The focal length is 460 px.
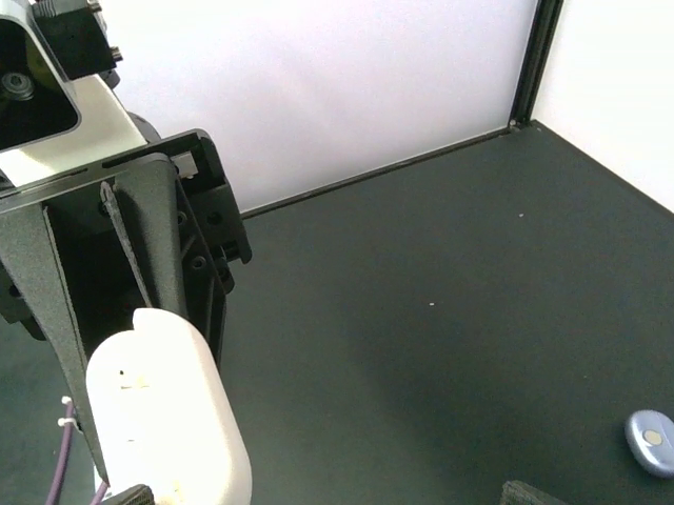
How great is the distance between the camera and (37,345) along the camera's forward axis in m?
0.581

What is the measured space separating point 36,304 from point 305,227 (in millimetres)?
585

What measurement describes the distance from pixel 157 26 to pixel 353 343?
46.5cm

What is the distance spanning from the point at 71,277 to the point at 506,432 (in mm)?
468

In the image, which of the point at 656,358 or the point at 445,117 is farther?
the point at 445,117

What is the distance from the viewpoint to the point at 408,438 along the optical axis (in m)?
0.486

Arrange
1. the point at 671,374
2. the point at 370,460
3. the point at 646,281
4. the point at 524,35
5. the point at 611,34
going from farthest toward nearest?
the point at 524,35
the point at 611,34
the point at 646,281
the point at 671,374
the point at 370,460

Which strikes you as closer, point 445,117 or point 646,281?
point 646,281

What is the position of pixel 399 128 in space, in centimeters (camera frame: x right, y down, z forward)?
(11.4, -22.7, 84.3)

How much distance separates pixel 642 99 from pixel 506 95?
0.251 meters

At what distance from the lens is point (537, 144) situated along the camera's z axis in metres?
0.834

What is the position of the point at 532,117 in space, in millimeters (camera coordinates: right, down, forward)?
(387, -269, 919)

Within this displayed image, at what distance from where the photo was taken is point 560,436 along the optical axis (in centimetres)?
48.0

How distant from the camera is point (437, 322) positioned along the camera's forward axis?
58.3 cm

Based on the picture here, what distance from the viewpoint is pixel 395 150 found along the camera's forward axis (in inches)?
34.36

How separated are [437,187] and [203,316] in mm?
652

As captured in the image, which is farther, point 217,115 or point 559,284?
point 217,115

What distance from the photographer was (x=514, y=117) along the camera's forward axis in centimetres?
93.4

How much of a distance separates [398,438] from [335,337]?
0.144 metres

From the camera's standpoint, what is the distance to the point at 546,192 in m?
0.744

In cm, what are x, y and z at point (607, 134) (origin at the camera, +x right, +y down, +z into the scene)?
(44.9, -19.7, 77.4)

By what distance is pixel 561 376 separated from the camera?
52.6cm

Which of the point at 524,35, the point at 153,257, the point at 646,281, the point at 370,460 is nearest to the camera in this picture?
the point at 153,257
